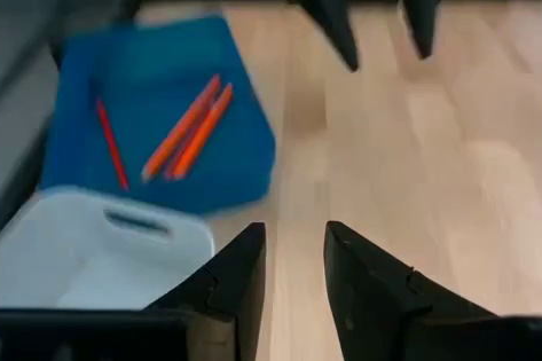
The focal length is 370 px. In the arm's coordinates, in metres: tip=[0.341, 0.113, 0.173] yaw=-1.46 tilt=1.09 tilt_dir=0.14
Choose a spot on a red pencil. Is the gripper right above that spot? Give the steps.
Red pencil: at (100, 104)
Going straight down, the gripper lands: below the picture
Gap right in the picture ≈ -0.215 m
Gap up in the picture ≈ 0.298 m
Picture right, in the arm's axes = (cos(yaw), sin(yaw)) = (cos(-1.46), sin(-1.46)) = (0.111, -0.994)
Picture up, in the arm's axes = (-sin(yaw), cos(yaw)) = (0.994, 0.111)
Move = gap right · picture right + gap up · picture up = -0.215 · (0.111, -0.994) + 0.298 · (0.994, 0.111) = (0.272, 0.247) m
Goal = tip + move = (0.341, 0.113) + (0.272, 0.247) = (0.613, 0.360) m
Distance to move = √(0.272² + 0.247²) = 0.367 m
Lined up (within 0.02 m)? 0.367 ≥ 0.02, so no
